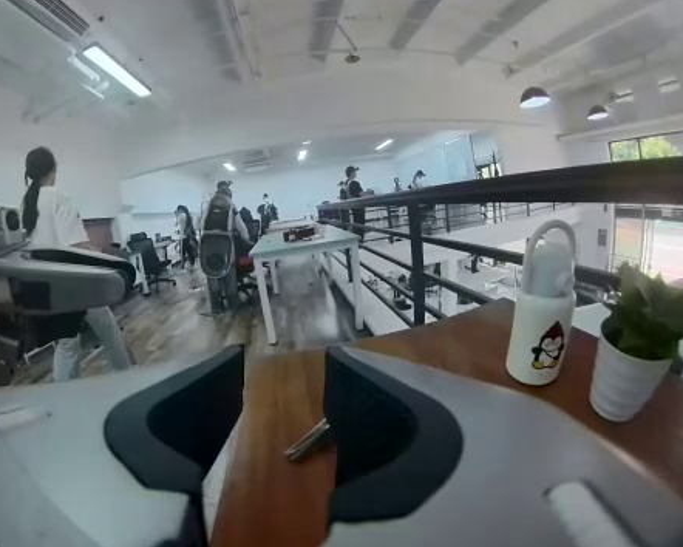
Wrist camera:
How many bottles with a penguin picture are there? There is one bottle with a penguin picture.
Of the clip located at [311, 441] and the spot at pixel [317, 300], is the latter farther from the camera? yes
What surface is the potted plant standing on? It is standing on a brown wooden desk top.
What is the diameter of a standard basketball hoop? About 46 cm (18 inches)
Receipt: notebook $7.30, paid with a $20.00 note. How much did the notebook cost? $7.30
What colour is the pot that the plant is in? The plant pot is white.
